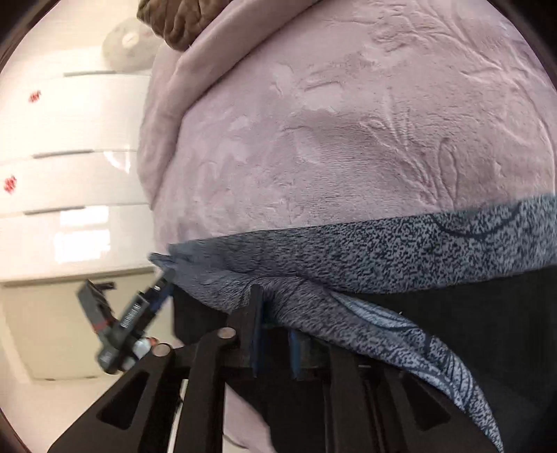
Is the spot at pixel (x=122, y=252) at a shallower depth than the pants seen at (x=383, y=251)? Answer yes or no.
No.
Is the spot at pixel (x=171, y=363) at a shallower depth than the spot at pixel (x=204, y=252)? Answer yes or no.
Yes.
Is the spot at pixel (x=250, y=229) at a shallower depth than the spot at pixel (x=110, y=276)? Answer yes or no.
Yes.
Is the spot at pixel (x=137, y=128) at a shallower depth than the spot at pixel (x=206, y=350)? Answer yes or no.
No.
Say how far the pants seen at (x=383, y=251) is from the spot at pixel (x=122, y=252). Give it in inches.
52.6
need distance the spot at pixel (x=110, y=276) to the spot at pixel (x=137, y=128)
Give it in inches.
38.7
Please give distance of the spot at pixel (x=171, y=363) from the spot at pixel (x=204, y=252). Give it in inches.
6.6
